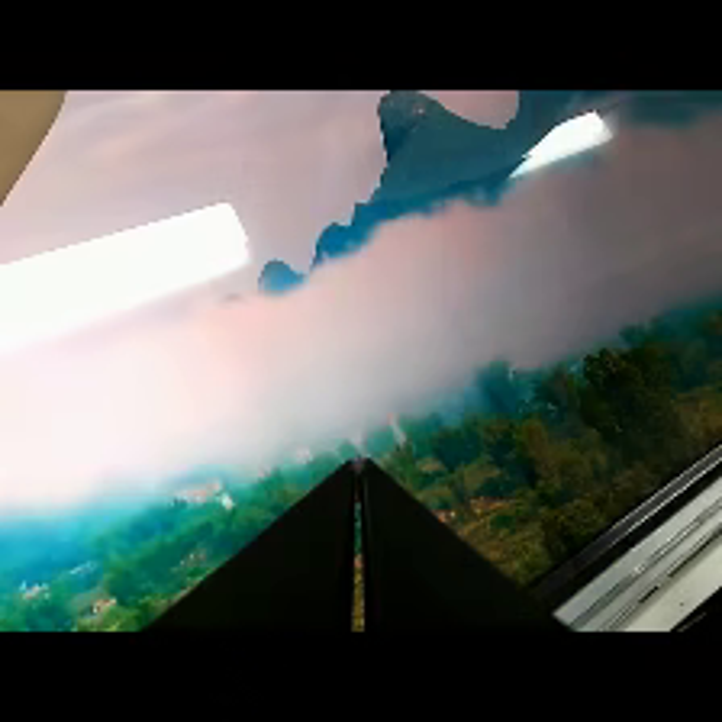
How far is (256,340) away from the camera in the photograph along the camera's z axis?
1.761ft

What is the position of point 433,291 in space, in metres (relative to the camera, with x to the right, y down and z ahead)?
(0.076, -0.065, 0.613)

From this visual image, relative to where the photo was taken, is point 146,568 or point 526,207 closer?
point 146,568

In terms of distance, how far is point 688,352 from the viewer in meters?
0.723

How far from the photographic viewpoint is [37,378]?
0.470 metres

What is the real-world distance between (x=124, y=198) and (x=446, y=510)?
31.4cm

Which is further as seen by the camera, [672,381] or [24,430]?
[672,381]

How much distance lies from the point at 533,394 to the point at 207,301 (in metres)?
0.276

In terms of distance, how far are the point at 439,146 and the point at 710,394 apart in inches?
13.49

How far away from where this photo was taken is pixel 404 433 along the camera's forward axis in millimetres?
567

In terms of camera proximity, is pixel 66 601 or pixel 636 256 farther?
pixel 636 256

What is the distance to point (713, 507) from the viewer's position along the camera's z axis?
0.677m

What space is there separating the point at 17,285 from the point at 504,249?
15.23 inches

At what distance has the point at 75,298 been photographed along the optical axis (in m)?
0.491

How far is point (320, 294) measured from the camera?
0.568 metres

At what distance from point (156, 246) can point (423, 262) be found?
213 millimetres

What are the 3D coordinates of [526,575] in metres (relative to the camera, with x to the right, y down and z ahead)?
(0.141, 0.150, 0.576)

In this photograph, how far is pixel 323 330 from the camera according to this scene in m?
0.561

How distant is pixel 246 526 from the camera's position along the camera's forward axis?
0.497 meters

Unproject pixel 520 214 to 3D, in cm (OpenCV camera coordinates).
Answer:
(16.0, -13.9, 67.5)

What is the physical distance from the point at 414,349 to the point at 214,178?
0.194 m
